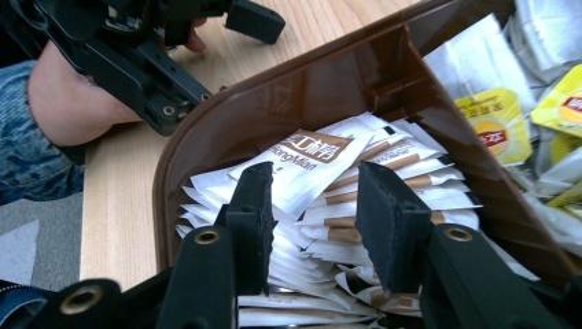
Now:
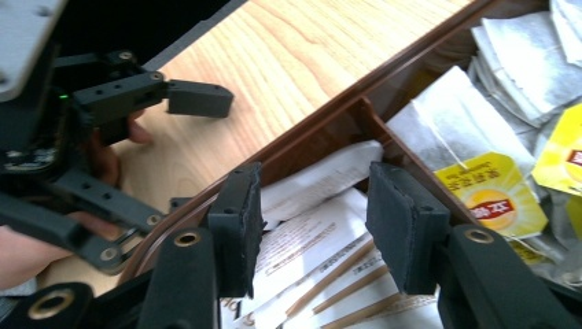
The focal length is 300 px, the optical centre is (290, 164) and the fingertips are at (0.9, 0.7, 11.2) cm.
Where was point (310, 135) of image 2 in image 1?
[348, 50]
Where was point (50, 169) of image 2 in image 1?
[134, 35]
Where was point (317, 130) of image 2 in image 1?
[355, 48]
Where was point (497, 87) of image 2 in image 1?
[523, 44]
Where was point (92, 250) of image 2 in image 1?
[157, 103]
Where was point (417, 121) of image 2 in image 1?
[445, 59]
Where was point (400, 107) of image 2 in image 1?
[433, 47]
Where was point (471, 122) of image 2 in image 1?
[491, 63]
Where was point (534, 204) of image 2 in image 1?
[524, 138]
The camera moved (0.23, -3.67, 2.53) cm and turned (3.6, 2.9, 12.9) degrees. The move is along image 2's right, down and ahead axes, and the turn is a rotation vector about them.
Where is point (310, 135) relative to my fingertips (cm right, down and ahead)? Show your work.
Same point in image 1: (348, 50)
Lens distortion: small
With the camera's turn undone = (348, 50) rotated by (-3.6, -2.9, -12.9) degrees = (307, 64)
Parallax in y = 64 - 135 = -71 px
Pixels from centre = 64 - 164 = -100 px
Depth = (focal length * move down - pixels from centre * move ahead) / parallax = (300 * (-3.67) - (-100) * 2.53) / (-71) = (-1101 - (-253)) / (-71) = -848 / (-71) = 11.9 cm
Right of the camera = (x - centre x) * depth / focal length = (310 - 290) * 11.9 / 300 = 0.8 cm
Down from the camera = (y - centre y) * depth / focal length = (135 - 164) * 11.9 / 300 = -1.2 cm
From the fingertips = (right, down, depth) - fingertips = (0.8, -1.2, 11.9) - (0.9, 0.7, 11.2) = (-0.1, -1.9, 0.7) cm
Between the fingers? maybe
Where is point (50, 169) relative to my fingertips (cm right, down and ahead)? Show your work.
Same point in image 1: (134, 35)
Lens distortion: small
With the camera's turn undone = (134, 35) rotated by (-3.6, -2.9, -12.9) degrees = (95, 93)
Parallax in y = 93 - 169 = -76 px
Pixels from centre = 93 - 164 = -71 px
Depth = (focal length * move down - pixels from centre * move ahead) / parallax = (300 * (-3.67) - (-71) * 2.53) / (-76) = (-1101 - (-179.63)) / (-76) = -921.37 / (-76) = 12.1 cm
Right of the camera = (x - centre x) * depth / focal length = (50 - 290) * 12.1 / 300 = -9.7 cm
Down from the camera = (y - centre y) * depth / focal length = (169 - 164) * 12.1 / 300 = 0.2 cm
From the fingertips = (right, down, depth) - fingertips = (-9.7, 0.2, 12.1) - (0.9, 0.7, 11.2) = (-10.6, -0.5, 0.9) cm
Between the fingers? no
